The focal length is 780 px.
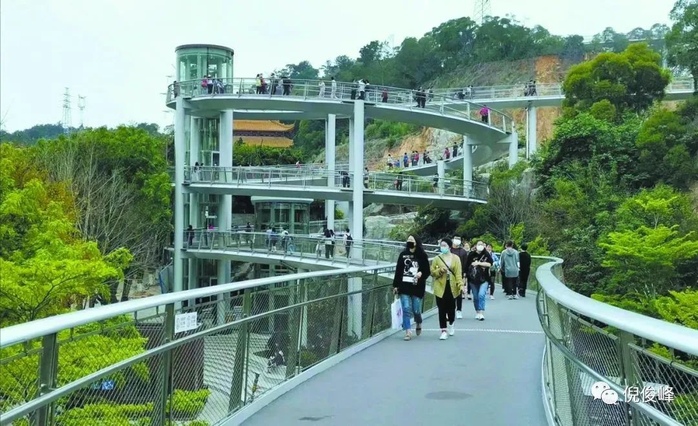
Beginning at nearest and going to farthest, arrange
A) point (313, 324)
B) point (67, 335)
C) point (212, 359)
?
point (67, 335) → point (212, 359) → point (313, 324)

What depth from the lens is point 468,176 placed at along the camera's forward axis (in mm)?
49844

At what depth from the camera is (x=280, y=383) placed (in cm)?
834

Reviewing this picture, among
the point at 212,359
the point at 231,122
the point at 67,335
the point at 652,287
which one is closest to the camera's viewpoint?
the point at 67,335

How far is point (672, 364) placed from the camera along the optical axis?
3209 millimetres

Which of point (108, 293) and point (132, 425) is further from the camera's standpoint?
point (108, 293)

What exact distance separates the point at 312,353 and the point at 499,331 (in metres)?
5.35

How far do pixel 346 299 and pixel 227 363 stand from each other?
4286mm

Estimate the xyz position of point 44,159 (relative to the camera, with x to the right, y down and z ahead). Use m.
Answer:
(-15.55, -2.72, 39.78)

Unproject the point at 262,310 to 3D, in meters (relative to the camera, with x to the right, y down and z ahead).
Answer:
(-0.87, 0.99, 7.88)

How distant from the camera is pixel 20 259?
21.8 m

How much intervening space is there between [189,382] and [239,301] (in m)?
1.32

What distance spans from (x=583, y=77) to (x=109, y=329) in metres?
47.4

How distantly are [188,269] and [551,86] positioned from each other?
107 feet

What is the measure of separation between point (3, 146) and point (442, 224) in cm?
2843

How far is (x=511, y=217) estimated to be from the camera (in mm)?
42781

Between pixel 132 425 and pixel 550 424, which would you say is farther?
pixel 550 424

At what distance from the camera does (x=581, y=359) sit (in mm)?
4953

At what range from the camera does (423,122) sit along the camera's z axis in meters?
44.8

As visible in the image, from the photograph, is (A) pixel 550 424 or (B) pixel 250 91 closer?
(A) pixel 550 424

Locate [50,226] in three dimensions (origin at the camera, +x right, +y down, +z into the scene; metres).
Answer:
(-8.92, 0.42, 23.31)

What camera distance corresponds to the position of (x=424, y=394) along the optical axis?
8070 millimetres

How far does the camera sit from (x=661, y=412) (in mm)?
3279
